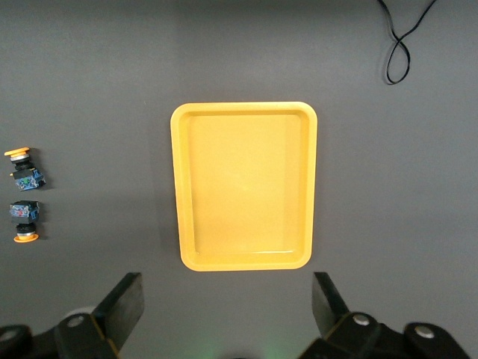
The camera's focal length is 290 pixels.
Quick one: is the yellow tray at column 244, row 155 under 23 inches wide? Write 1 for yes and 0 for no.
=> 1
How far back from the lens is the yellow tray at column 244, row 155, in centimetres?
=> 55.8 centimetres.
